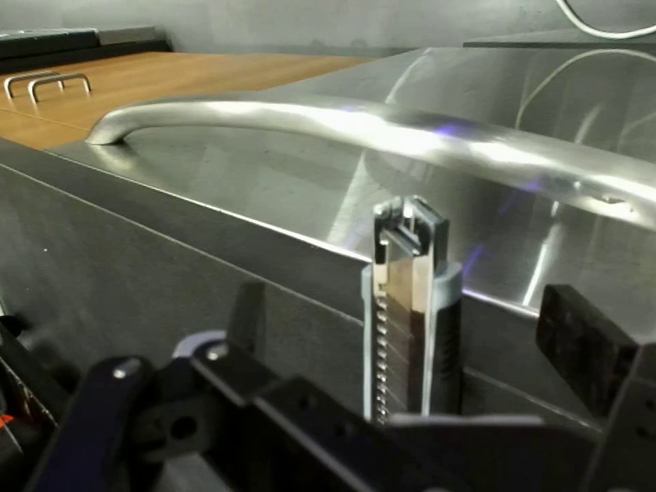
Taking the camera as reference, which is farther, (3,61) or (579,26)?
(3,61)

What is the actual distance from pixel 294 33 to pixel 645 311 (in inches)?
45.88

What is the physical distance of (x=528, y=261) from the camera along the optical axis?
0.220 meters

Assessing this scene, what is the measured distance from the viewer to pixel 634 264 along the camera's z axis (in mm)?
213

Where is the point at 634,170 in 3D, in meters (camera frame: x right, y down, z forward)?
(0.117, -0.029, 0.195)

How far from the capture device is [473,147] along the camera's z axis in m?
0.226

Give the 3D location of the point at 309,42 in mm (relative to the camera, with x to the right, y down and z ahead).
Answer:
(-44, -483, 1185)

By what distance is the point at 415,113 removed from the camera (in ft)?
0.820

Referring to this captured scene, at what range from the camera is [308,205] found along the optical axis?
0.969 ft

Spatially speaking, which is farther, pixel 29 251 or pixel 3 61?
pixel 3 61

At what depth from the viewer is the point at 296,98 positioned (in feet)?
0.954

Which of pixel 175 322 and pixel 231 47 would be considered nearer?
pixel 175 322

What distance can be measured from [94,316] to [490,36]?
0.863 metres

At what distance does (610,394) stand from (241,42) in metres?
1.349

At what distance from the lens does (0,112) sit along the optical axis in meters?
0.751

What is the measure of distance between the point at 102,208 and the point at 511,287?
24.7cm

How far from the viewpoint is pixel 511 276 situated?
0.688 feet

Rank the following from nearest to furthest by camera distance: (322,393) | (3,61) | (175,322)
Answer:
(322,393)
(175,322)
(3,61)

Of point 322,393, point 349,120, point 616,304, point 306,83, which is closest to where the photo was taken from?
point 322,393

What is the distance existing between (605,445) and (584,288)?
5.31 inches

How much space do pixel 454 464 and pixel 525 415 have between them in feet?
0.296

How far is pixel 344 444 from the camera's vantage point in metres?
0.080

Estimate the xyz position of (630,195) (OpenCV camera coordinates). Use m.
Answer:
(0.114, -0.019, 0.194)
